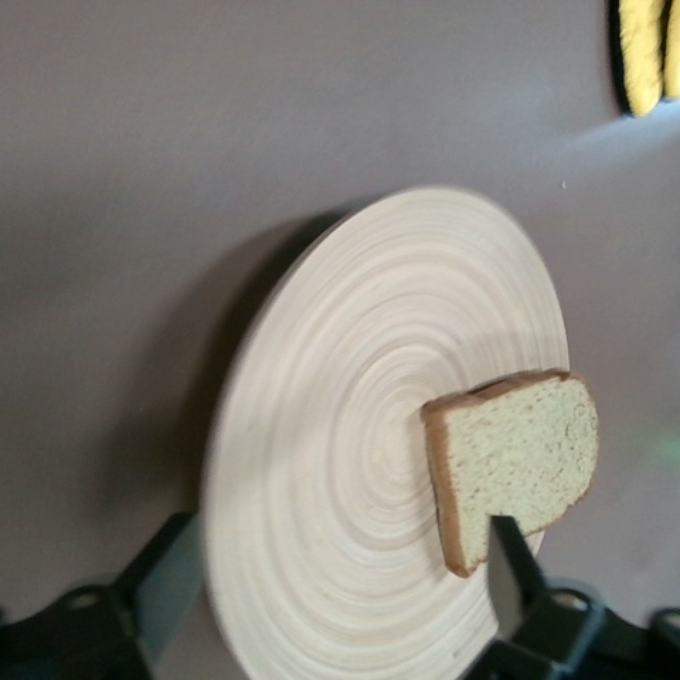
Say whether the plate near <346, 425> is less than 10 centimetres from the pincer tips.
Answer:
Nope
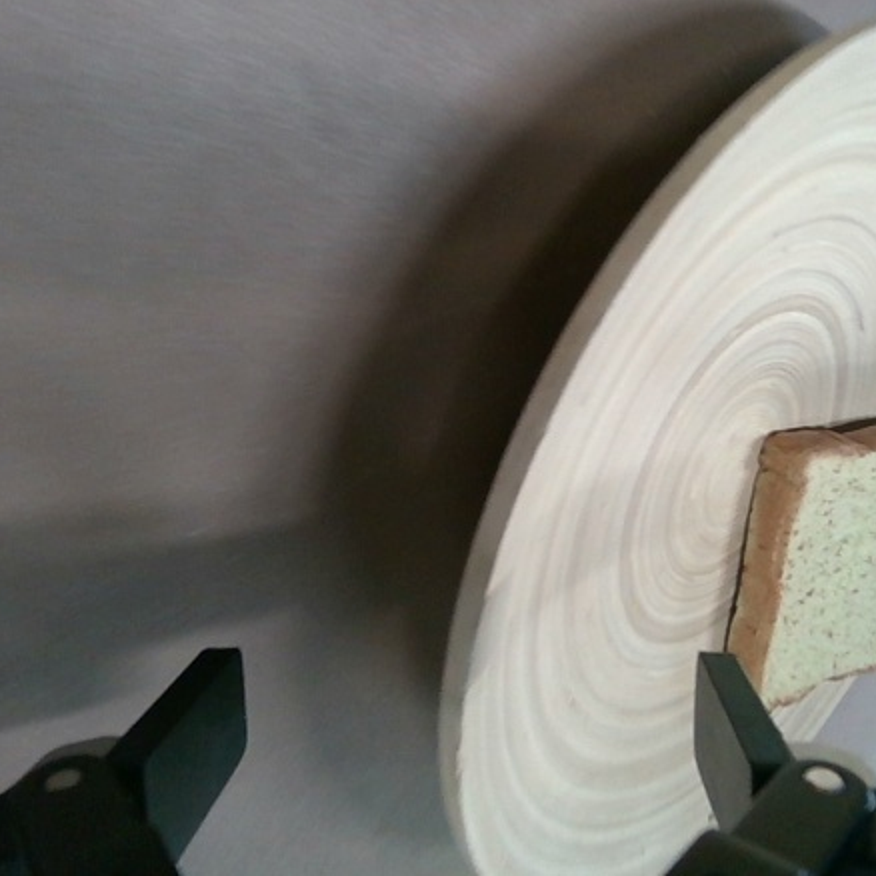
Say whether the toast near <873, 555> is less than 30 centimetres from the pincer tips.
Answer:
Yep
